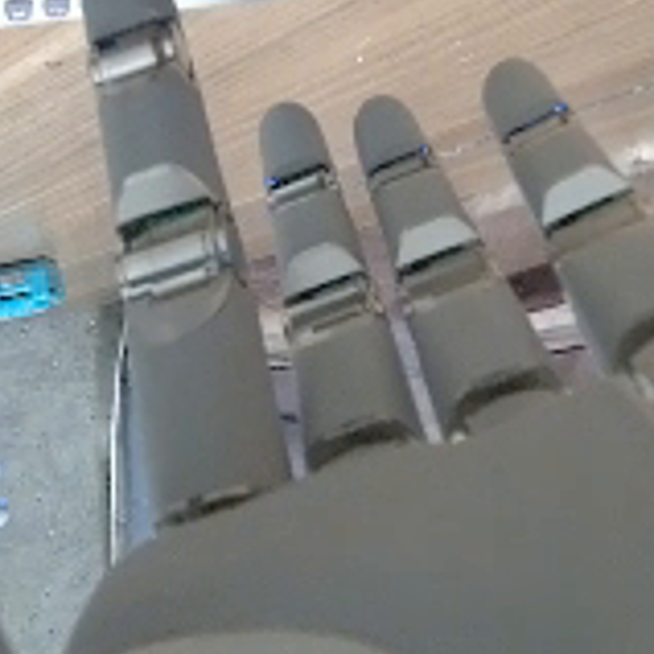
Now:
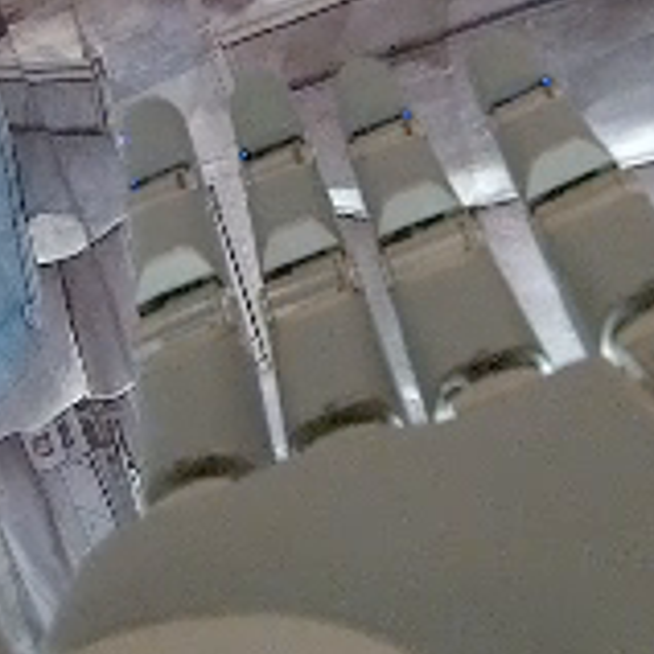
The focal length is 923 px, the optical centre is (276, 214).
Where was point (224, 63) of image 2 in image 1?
hidden
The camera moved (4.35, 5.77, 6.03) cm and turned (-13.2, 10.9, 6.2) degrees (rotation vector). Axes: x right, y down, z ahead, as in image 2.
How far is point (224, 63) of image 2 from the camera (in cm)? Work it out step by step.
In image 1: hidden, so can't triangulate
Depth by eye ≈ 79.6 cm
